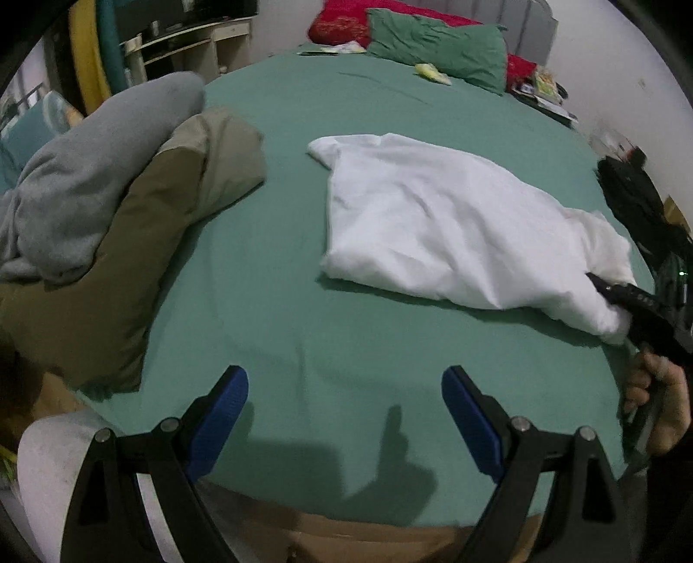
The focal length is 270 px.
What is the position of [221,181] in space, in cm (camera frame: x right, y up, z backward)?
(-10.3, 9.5, -19.3)

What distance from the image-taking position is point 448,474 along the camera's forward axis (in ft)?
0.442

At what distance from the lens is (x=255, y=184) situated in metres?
0.241

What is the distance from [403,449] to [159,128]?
1.021 feet

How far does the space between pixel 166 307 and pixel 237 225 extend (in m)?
0.100

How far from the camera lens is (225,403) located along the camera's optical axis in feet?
0.286

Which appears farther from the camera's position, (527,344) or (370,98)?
(370,98)

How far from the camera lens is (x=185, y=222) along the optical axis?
0.174 m

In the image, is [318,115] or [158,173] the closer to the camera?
[158,173]

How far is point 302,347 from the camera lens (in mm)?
177

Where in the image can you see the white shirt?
(455, 225)

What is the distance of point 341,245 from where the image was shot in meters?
0.189

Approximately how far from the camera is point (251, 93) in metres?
0.431

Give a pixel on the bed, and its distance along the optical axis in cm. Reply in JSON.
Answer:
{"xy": [347, 347], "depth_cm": 17.9}

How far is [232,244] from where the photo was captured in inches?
8.60

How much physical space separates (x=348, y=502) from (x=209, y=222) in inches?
10.18

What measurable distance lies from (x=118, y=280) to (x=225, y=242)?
0.346 ft

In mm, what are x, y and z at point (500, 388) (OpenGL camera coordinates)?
(117, -71, -165)

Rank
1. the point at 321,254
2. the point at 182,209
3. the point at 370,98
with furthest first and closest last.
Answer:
the point at 370,98, the point at 321,254, the point at 182,209
